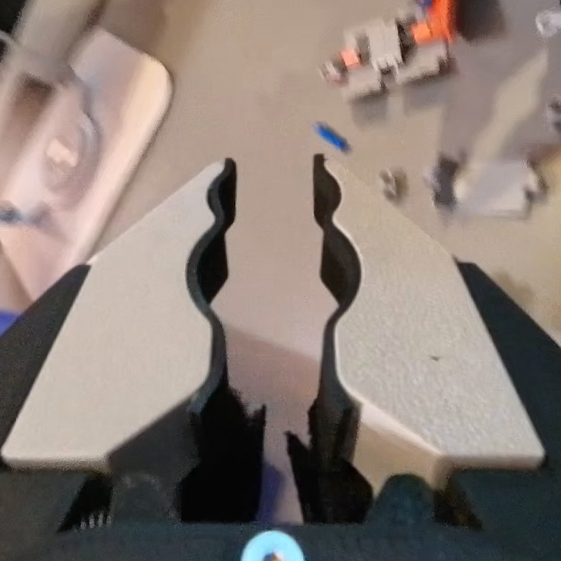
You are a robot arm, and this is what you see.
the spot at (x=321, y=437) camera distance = 0.252 m
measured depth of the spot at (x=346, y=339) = 0.081 m
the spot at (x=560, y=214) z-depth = 0.204 m
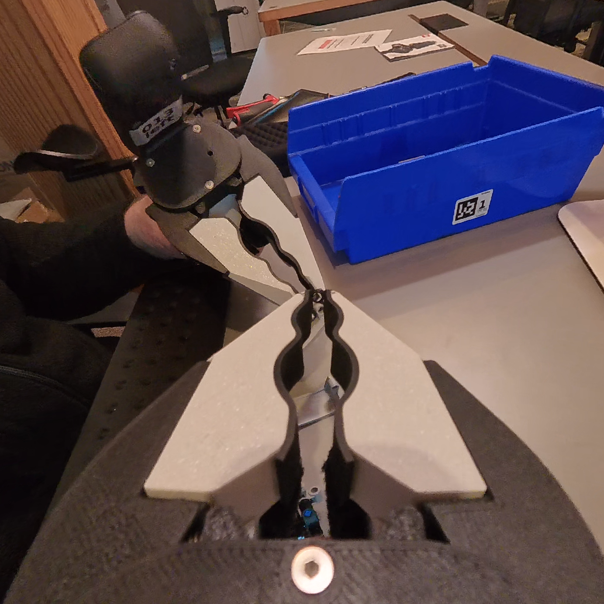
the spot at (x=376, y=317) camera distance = 0.324 m
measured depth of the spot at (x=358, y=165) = 0.511 m
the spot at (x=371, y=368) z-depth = 0.090 m
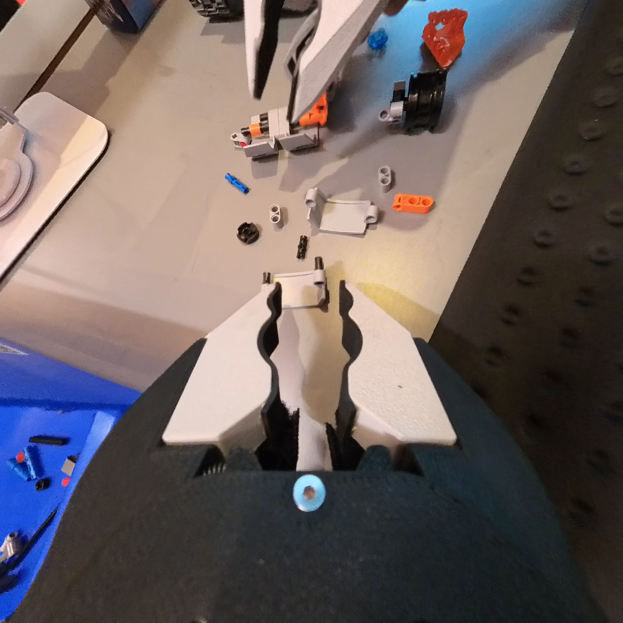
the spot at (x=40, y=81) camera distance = 0.315 m
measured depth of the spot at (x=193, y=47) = 0.263 m
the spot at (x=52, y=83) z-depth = 0.308 m
